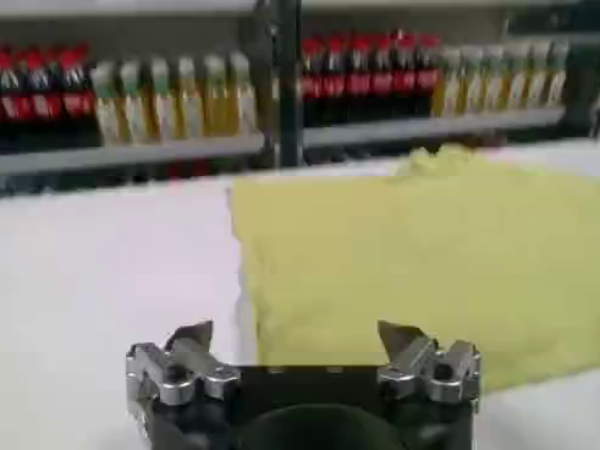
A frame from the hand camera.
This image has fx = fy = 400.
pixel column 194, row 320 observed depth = 32 cm
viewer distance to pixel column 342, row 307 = 33 cm
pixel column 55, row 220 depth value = 48 cm
